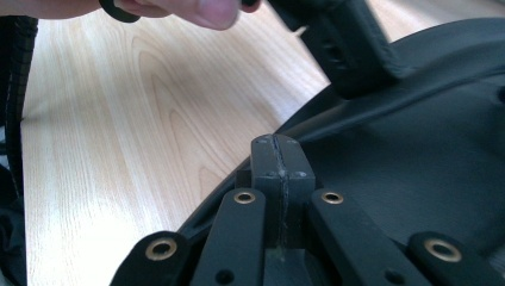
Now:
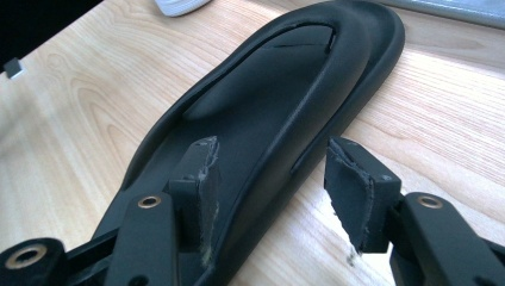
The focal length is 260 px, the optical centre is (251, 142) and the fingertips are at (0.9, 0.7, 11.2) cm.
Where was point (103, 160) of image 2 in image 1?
[160, 155]
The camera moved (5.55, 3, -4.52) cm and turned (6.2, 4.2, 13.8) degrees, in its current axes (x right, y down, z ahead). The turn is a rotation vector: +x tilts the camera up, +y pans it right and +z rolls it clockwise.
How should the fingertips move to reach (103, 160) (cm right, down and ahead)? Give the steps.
In image 1: (160, 155)
Lens distortion: small
Corrected for the turn = (160, 155) rotated by (-6.2, -4.2, -13.8) degrees = (146, 209)
Disparity in y = 209 - 160 = 49 px
Pixels from centre = 209 - 142 = 67 px
Depth = (focal length * move down - pixels from centre * move ahead) / disparity = (260 * 3 - 67 * (-4.52)) / 49 = (780 - (-302.84)) / 49 = 1082.84 / 49 = 22.1 cm
Right of the camera ~ -12.8 cm
Down from the camera ~ 1.5 cm
From the fingertips = (right, down, depth) - fingertips = (-12.8, 1.5, 22.1) - (0.9, 0.7, 11.2) = (-13.7, 0.8, 10.9) cm
Is that point where the fingertips would close? no
